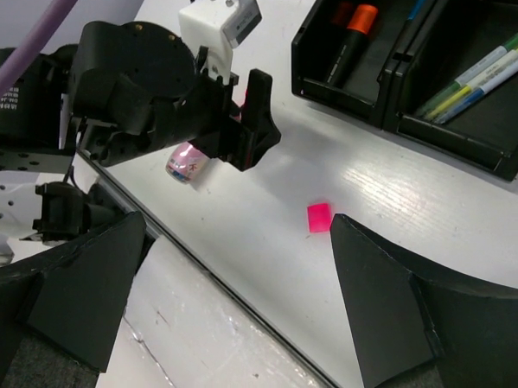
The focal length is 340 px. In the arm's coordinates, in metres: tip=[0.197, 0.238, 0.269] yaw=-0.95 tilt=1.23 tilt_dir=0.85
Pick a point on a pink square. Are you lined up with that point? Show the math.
Pink square: at (318, 217)
Spot straight below the gripper: (377, 255)
Error right in the image ≈ -0.057 m
Error up in the image ≈ 0.044 m
Image right, in the arm's axes = (cos(yaw), sin(yaw)) = (cos(-0.95), sin(-0.95)) = (0.582, -0.813)
Image up, in the arm's axes = (-sin(yaw), cos(yaw)) = (0.813, 0.582)
Move = error right × image right + error up × image up = -0.057 × (0.582, -0.813) + 0.044 × (0.813, 0.582) = (0.003, 0.072) m
Goal = tip + move = (0.197, 0.238) + (0.003, 0.072) = (0.200, 0.310) m
Distance to move = √(0.003² + 0.072²) = 0.072 m
Lined up (within 0.02 m)? 0.072 ≥ 0.02, so no
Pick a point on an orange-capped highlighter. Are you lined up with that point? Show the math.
Orange-capped highlighter: at (354, 29)
Spot straight below the gripper: (377, 255)
Error right in the image ≈ 0.008 m (measured parallel to the ground, though from here the point appears left of the landing spot)
Error up in the image ≈ 0.259 m
Image right, in the arm's axes = (cos(yaw), sin(yaw)) = (cos(-0.95), sin(-0.95)) = (0.582, -0.813)
Image up, in the arm's axes = (-sin(yaw), cos(yaw)) = (0.813, 0.582)
Move = error right × image right + error up × image up = 0.008 × (0.582, -0.813) + 0.259 × (0.813, 0.582) = (0.215, 0.144) m
Goal = tip + move = (0.197, 0.238) + (0.215, 0.144) = (0.412, 0.382) m
Distance to move = √(0.215² + 0.144²) = 0.259 m
Lined up (within 0.02 m)? 0.259 ≥ 0.02, so no
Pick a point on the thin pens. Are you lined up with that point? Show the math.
Thin pens: at (475, 68)
Spot straight below the gripper: (377, 255)
Error right in the image ≈ 0.115 m
Error up in the image ≈ 0.172 m
Image right, in the arm's axes = (cos(yaw), sin(yaw)) = (cos(-0.95), sin(-0.95)) = (0.582, -0.813)
Image up, in the arm's axes = (-sin(yaw), cos(yaw)) = (0.813, 0.582)
Move = error right × image right + error up × image up = 0.115 × (0.582, -0.813) + 0.172 × (0.813, 0.582) = (0.207, 0.007) m
Goal = tip + move = (0.197, 0.238) + (0.207, 0.007) = (0.404, 0.245) m
Distance to move = √(0.207² + 0.007²) = 0.207 m
Lined up (within 0.02 m)? 0.207 ≥ 0.02, so no
